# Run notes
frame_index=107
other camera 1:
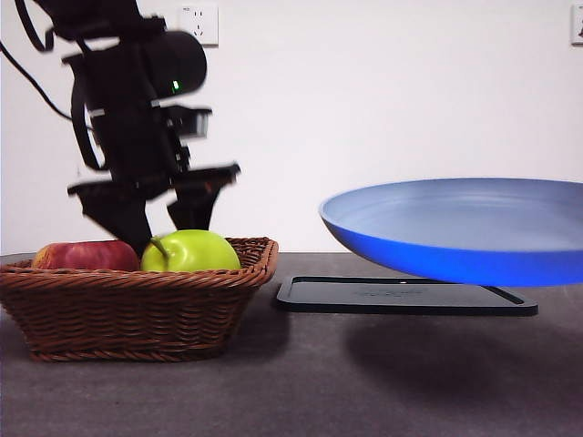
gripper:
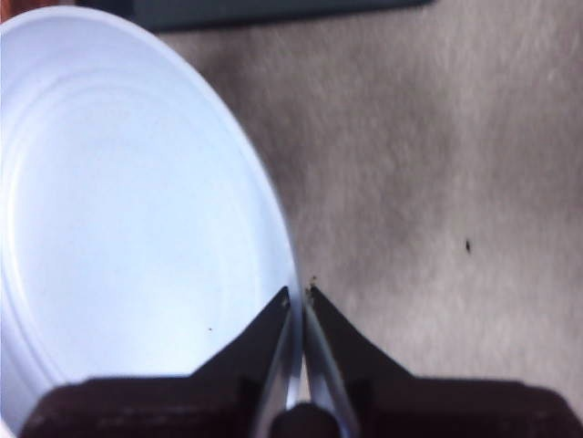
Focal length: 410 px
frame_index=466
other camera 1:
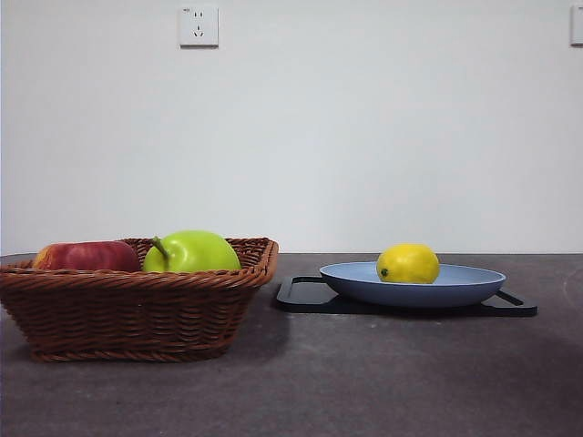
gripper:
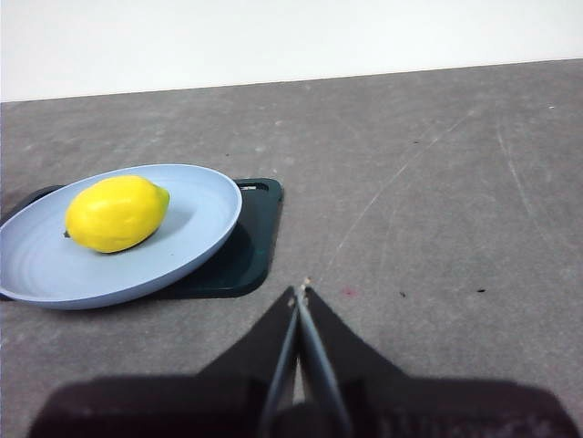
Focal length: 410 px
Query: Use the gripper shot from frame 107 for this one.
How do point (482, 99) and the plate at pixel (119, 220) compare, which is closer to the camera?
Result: the plate at pixel (119, 220)
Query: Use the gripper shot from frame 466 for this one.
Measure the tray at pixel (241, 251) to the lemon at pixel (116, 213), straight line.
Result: 9.9 centimeters
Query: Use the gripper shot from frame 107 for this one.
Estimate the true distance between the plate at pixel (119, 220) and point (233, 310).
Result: 6.5 centimeters
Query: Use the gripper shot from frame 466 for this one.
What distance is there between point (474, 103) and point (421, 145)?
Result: 15.1 centimeters
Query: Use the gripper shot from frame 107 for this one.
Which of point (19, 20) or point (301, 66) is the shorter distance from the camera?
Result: point (19, 20)
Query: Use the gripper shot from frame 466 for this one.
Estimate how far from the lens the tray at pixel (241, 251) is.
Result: 33.3 centimeters
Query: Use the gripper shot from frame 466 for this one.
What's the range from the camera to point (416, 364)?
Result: 23.9 centimeters
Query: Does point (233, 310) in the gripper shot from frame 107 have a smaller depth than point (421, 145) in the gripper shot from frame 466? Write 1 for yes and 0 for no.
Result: 1
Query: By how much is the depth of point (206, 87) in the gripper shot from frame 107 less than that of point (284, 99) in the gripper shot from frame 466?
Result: 51.8 centimeters
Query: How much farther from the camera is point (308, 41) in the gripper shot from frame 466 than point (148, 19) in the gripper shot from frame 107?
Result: 40.7 centimeters
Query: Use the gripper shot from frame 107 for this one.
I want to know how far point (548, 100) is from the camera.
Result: 19.8 centimeters
